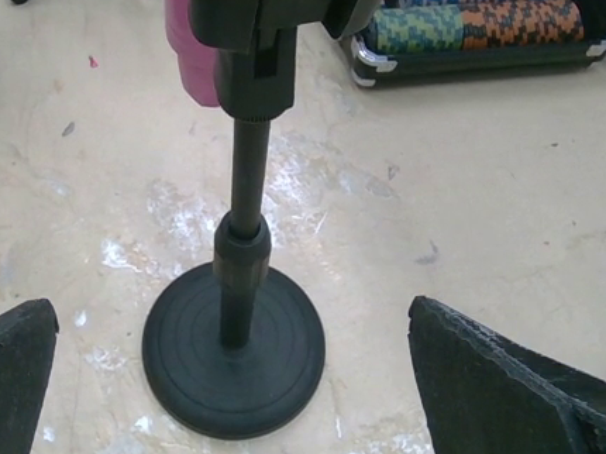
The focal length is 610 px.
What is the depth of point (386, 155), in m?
0.448
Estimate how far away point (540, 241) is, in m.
0.417
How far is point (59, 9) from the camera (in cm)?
51.0
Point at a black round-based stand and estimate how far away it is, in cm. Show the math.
Position in the image: (234, 392)
Edge pixels: (142, 345), (323, 361)
Size in pixels = sqrt((323 - 142)**2 + (361 - 345)**2) = 182 px
Real size ~ 10.7 cm
Depth = focal length * real size / size in pixels = 610 * 10.7 / 182 = 35.9 cm
